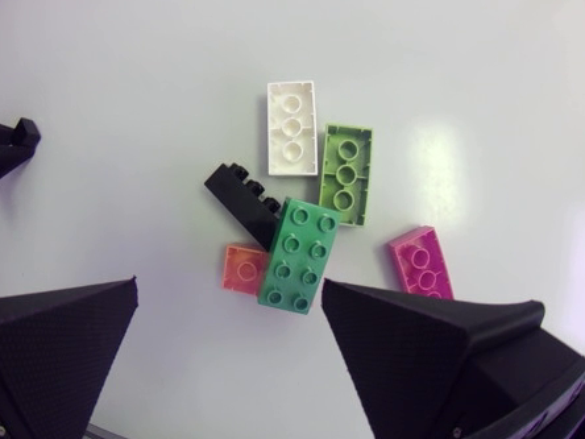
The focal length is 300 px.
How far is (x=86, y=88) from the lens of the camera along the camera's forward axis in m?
0.224

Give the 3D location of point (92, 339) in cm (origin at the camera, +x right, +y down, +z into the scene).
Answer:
(-5.5, 3.5, 6.6)

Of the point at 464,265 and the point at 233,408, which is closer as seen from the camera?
the point at 464,265

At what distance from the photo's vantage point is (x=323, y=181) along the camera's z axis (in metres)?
0.186

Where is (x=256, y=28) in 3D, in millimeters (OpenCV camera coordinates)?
(-23, -153, 206)

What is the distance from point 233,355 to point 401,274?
0.142 meters

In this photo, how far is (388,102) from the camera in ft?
0.656

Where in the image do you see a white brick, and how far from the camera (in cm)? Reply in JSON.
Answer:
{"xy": [293, 123], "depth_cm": 18.8}

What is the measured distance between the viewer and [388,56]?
197mm

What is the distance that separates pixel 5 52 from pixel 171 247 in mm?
429

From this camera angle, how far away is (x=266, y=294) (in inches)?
6.50

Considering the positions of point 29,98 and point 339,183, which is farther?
point 29,98

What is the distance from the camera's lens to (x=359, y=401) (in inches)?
8.38

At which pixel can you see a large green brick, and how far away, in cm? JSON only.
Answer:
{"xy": [301, 256], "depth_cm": 16.7}

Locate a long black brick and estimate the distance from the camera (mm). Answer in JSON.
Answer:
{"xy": [244, 203], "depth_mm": 183}

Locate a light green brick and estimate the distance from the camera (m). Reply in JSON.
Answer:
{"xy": [347, 173], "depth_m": 0.193}

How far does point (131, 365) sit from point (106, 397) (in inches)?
2.90

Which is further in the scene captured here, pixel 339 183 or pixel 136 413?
pixel 136 413

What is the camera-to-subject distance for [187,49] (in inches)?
8.34

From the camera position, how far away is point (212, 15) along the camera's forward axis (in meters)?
0.208

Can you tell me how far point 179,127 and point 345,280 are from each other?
0.171 meters

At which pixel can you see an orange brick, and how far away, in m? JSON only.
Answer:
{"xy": [245, 266], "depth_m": 0.196}
